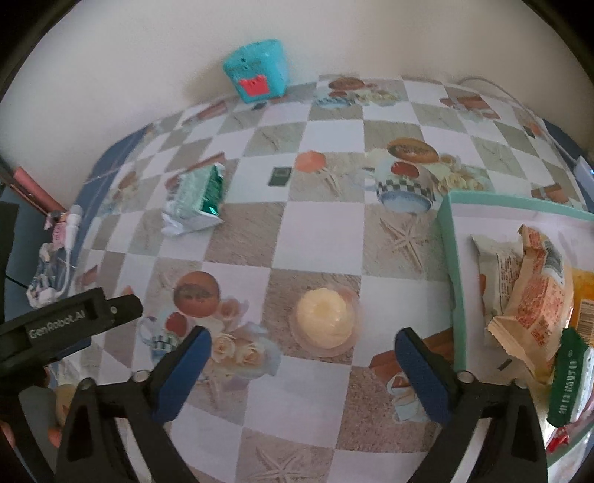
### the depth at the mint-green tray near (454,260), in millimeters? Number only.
121

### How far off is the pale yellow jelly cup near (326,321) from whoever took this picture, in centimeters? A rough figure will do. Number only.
12

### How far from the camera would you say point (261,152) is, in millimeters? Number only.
229

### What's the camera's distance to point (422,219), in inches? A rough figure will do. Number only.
6

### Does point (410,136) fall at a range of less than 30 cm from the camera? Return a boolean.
True

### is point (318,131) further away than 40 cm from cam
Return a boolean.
False

